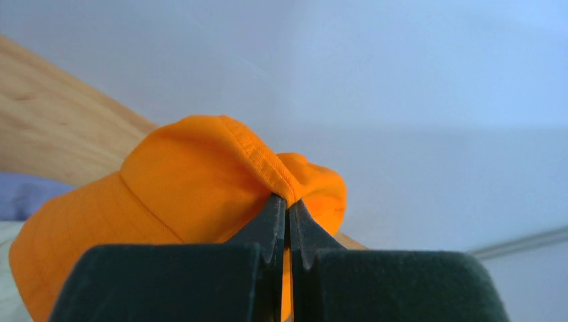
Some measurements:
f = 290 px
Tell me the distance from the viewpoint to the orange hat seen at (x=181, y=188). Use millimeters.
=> It's roughly 135 mm from the lens.
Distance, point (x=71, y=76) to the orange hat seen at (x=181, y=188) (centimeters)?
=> About 50.5 cm apart.
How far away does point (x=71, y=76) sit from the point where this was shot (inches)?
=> It's about 19.2 in away.
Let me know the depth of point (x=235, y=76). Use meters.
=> Roughly 0.470 m.
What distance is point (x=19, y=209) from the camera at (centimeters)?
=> Roughly 29.1 cm.
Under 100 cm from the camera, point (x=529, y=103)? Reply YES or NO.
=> YES
